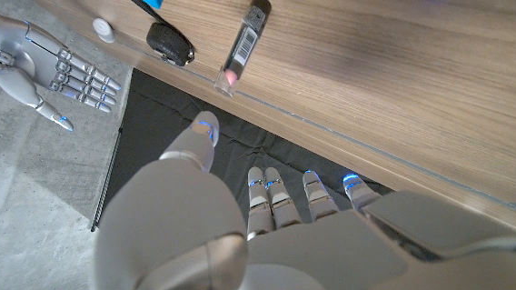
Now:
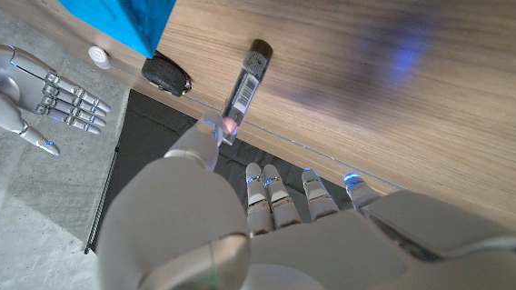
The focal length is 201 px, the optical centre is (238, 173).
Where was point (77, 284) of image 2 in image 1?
[85, 260]
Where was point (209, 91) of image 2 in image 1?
[211, 61]
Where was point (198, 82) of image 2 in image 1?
[201, 51]
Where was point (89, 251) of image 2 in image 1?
[95, 229]
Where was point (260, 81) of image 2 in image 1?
[259, 36]
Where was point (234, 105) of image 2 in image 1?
[234, 57]
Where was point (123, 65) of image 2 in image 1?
[127, 38]
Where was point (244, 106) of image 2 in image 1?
[243, 59]
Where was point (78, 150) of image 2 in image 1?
[83, 129]
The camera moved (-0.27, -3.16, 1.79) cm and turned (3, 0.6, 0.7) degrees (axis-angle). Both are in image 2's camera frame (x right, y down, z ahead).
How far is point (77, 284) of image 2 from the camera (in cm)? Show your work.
In image 1: (85, 260)
Lens distortion: small, but non-square pixels can throw off triangulation
Depth by eye ≈ 120.3 cm
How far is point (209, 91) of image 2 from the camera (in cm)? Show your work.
In image 1: (211, 61)
Lens distortion: small, but non-square pixels can throw off triangulation
Depth by eye ≈ 34.3 cm
